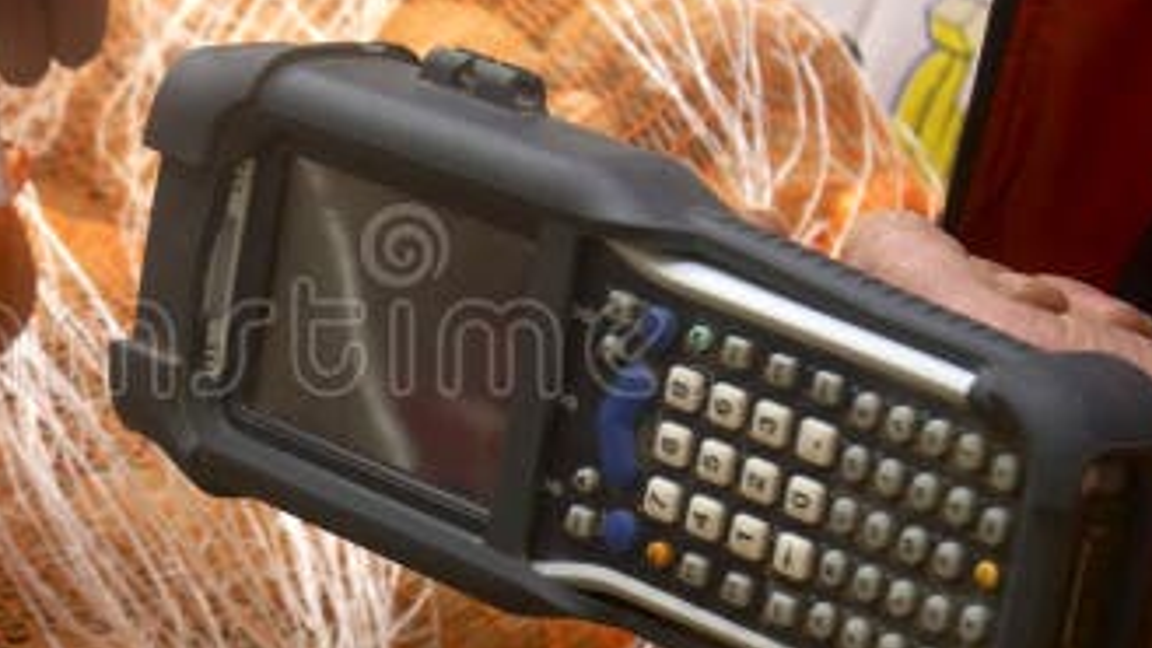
The handheld barcode scanner less wide than 7.3 cm? (Y/N)
N
What length does the handheld barcode scanner have, in centimetres?
Approximately 23.1 cm.
